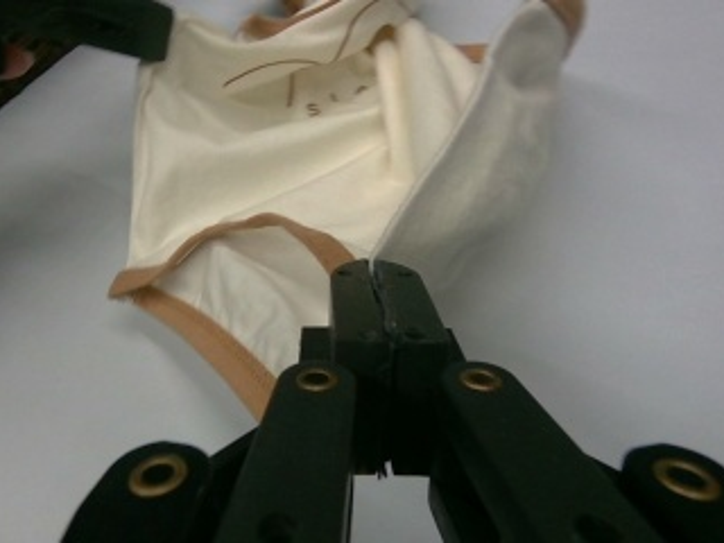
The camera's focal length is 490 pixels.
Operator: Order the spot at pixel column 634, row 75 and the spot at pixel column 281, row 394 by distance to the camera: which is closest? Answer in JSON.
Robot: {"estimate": "spot at pixel column 281, row 394"}
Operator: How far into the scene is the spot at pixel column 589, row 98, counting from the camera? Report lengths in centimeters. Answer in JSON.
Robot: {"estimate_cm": 22.6}
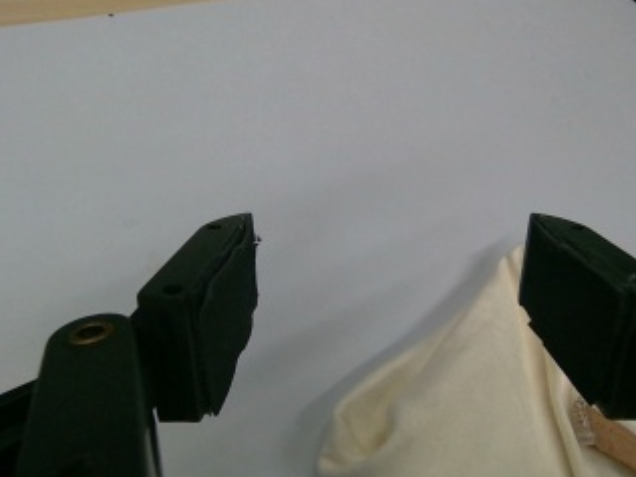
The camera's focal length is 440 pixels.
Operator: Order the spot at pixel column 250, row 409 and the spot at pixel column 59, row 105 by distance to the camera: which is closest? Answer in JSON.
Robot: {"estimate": "spot at pixel column 250, row 409"}
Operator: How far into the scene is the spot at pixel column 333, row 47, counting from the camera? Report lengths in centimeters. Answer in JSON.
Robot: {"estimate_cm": 24.6}
